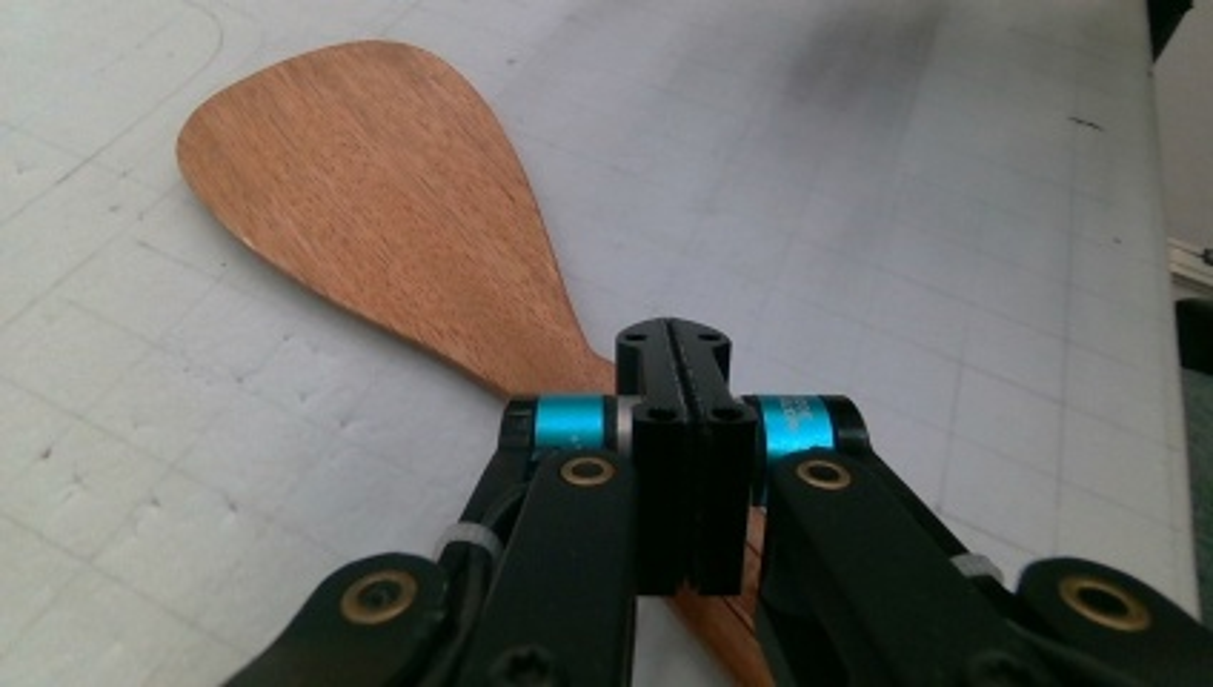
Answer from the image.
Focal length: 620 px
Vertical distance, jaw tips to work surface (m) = 0.02
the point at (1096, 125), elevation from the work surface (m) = 0.00
